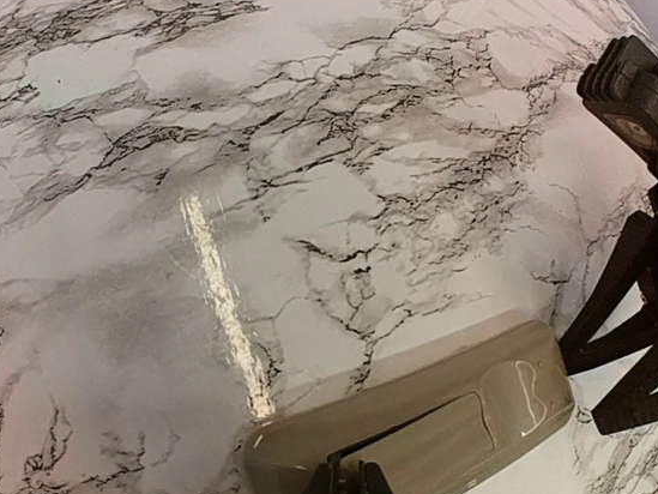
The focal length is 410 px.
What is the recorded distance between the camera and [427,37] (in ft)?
0.703

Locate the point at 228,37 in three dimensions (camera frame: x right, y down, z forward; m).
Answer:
(-0.050, -0.102, 0.176)

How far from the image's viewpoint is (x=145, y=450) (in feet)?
0.366

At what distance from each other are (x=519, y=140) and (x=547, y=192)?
33 millimetres

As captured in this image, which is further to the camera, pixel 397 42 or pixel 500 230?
pixel 397 42

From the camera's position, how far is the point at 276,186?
15.5cm

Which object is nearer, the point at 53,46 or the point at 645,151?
the point at 645,151

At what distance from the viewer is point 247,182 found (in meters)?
0.153

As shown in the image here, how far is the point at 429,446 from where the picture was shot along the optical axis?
0.111m

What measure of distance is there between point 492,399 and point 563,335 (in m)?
0.058

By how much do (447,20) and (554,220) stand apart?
0.471 ft

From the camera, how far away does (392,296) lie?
0.152m

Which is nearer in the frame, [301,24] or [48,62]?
[48,62]

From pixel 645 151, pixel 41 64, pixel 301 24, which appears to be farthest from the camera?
pixel 301 24

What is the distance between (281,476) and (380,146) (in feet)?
0.448

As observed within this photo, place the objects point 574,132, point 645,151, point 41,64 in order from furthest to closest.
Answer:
point 574,132 → point 41,64 → point 645,151

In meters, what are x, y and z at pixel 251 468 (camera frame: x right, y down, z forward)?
(-0.025, 0.069, 0.113)

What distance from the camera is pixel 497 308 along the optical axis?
16.3cm

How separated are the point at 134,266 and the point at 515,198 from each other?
0.174 m

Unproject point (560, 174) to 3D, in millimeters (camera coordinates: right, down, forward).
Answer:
(133, -44, 206)

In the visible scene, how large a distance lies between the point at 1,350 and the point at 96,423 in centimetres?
4.5

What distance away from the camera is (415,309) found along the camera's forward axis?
153 mm

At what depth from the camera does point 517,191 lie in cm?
19.0
